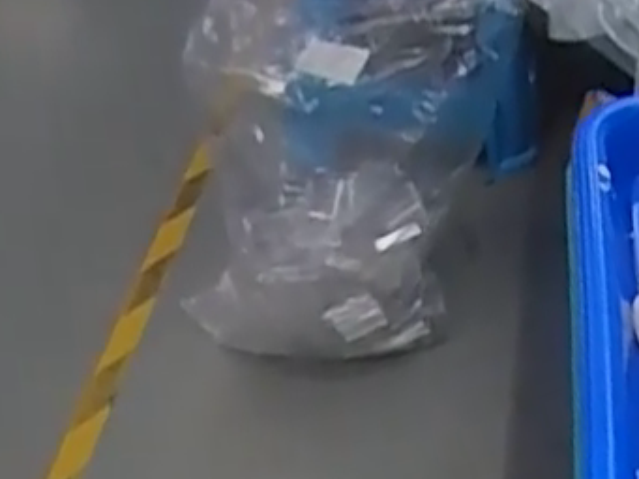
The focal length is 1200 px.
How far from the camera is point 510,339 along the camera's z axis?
137.7cm

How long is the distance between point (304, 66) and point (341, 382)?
381mm

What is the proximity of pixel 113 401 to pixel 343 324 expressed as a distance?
295 millimetres

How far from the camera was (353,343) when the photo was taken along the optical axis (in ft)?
4.63

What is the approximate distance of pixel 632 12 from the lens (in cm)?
47.5

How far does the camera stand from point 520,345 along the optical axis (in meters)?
1.36

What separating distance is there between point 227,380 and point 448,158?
39.1 centimetres

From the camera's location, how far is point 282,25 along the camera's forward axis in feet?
4.42

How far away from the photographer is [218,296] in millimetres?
1495

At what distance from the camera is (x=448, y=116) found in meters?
1.43

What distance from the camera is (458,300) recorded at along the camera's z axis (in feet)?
4.67

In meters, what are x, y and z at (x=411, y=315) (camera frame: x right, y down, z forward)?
(0.107, 0.089, 1.403)

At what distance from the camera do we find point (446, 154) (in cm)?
153.0

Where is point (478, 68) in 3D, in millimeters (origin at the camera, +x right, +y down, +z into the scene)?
(183, -197, 1375)

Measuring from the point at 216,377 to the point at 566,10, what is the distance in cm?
99.0

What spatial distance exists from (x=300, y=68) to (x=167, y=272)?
41.5 centimetres

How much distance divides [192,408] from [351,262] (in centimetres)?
27.0

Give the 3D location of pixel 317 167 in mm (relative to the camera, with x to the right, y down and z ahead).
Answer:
(-1, -86, 1454)
